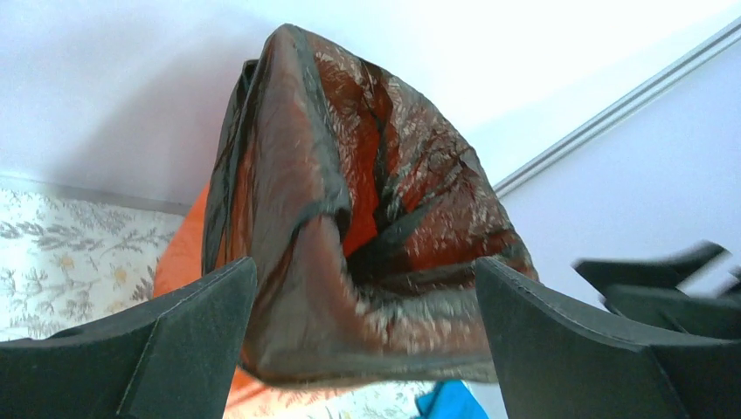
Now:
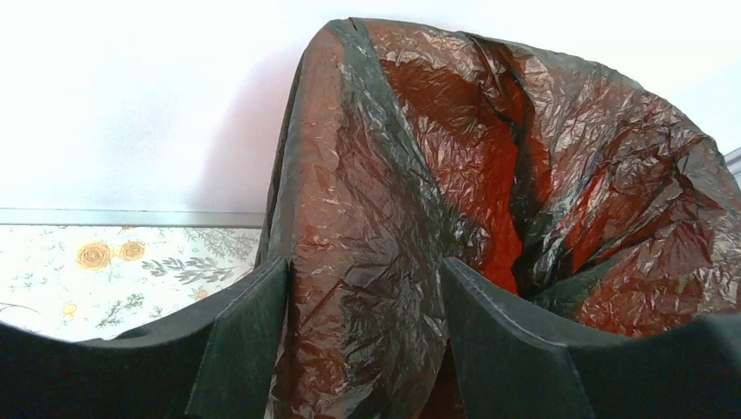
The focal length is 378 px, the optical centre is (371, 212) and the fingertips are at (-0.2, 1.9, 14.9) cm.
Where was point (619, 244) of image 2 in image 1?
[433, 195]
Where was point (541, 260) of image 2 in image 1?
[392, 204]
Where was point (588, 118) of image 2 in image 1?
[417, 121]
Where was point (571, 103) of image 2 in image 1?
[409, 110]
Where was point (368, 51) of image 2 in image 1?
[308, 49]
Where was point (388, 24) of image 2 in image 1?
[317, 36]
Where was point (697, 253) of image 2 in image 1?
[469, 197]
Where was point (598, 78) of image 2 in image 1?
[421, 101]
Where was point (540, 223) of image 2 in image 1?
[392, 180]
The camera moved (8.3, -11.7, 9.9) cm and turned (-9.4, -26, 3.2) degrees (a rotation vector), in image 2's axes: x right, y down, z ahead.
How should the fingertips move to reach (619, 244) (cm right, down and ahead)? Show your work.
In image 1: (433, 195)
Lens distortion: small
Corrected for the turn = (433, 195) rotated by (9.4, 26, -3.2) degrees = (640, 110)
Disparity in y = 110 - 244 = -134 px
Pixels from centre = 110 - 212 = -102 px
Depth = (focal length × move down - pixels from centre × move ahead) / disparity = (378 × (-11.7) - (-102) × 9.9) / (-134) = (-4422.6 - (-1009.8)) / (-134) = -3412.8 / (-134) = 25.5 cm
Right of the camera ≈ 17.0 cm
Down from the camera ≈ 2.2 cm
From the fingertips = (right, down, depth) - fingertips = (17.0, 2.2, 25.5) - (-0.2, 1.9, 14.9) = (17.2, 0.3, 10.6) cm
Between the fingers? no
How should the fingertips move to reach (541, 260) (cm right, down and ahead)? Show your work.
In image 1: (392, 204)
Lens distortion: small
Corrected for the turn = (392, 204) rotated by (9.4, 26, -3.2) degrees = (582, 127)
Disparity in y = 127 - 260 = -133 px
Pixels from centre = 127 - 212 = -85 px
Depth = (focal length × move down - pixels from centre × move ahead) / disparity = (378 × (-11.7) - (-85) × 9.9) / (-133) = (-4422.6 - (-841.5)) / (-133) = -3581.1 / (-133) = 26.9 cm
Right of the camera = (x - centre x) × depth / focal length = (541 - 371) × 26.9 / 378 = 12.1 cm
Down from the camera = (y - centre y) × depth / focal length = (260 - 212) × 26.9 / 378 = 3.4 cm
From the fingertips = (right, down, depth) - fingertips = (12.1, 3.4, 26.9) - (-0.2, 1.9, 14.9) = (12.3, 1.5, 12.0) cm
Between the fingers? no
